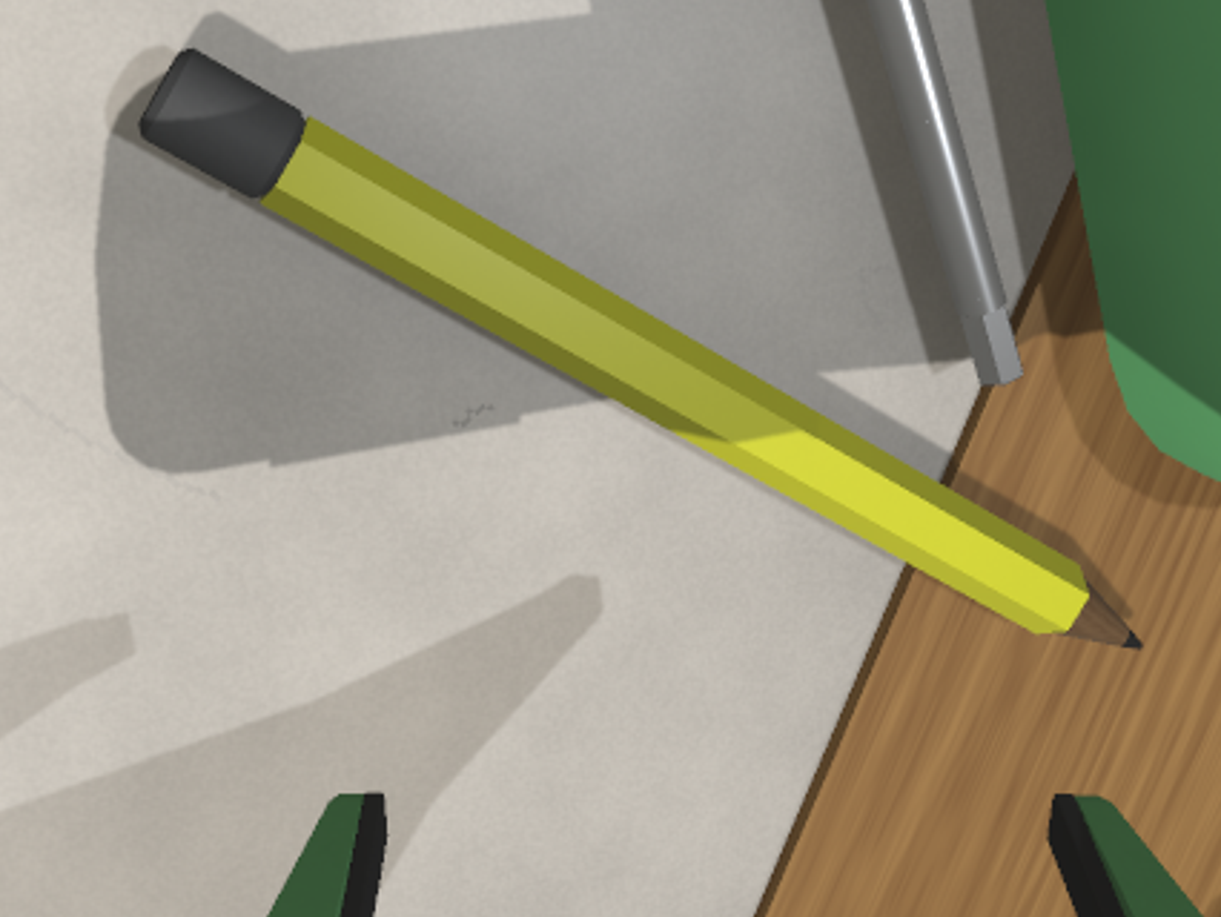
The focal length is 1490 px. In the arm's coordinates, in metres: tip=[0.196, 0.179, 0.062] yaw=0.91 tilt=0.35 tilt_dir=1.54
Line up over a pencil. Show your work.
Pencil: pixel (609, 345)
Going straight down, the gripper lands at: (527, 547)
Error right in the image ≈ 0.006 m
Error up in the image ≈ 0.029 m
Image right, in the arm's axes = (cos(yaw), sin(yaw)) = (cos(0.91), sin(0.91)) = (0.614, 0.790)
Image up, in the arm's axes = (-sin(yaw), cos(yaw)) = (-0.790, 0.614)
Move = error right × image right + error up × image up = 0.006 × (0.614, 0.790) + 0.029 × (-0.790, 0.614) = (-0.019, 0.023) m
Goal = tip + move = (0.196, 0.179) + (-0.019, 0.023) = (0.177, 0.202) m
Length of the move = √((-0.019)² + 0.023²) = 0.030 m
Lined up already (within 0.02 m)? 0.030 ≥ 0.02, so no
